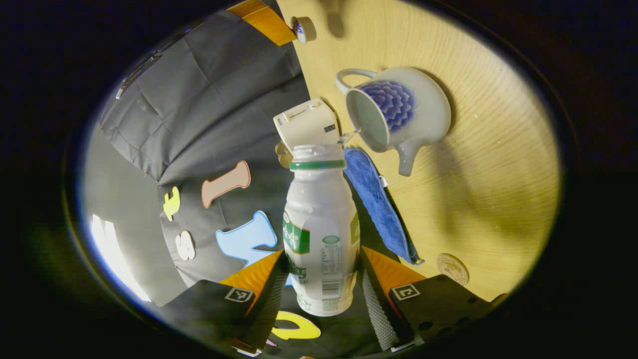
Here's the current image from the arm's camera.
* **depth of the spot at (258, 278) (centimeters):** 8
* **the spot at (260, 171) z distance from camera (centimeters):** 63
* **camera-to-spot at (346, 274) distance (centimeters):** 10
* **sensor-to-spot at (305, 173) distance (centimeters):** 10
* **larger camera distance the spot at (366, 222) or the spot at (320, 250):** spot at (366, 222)
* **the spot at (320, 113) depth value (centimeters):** 37
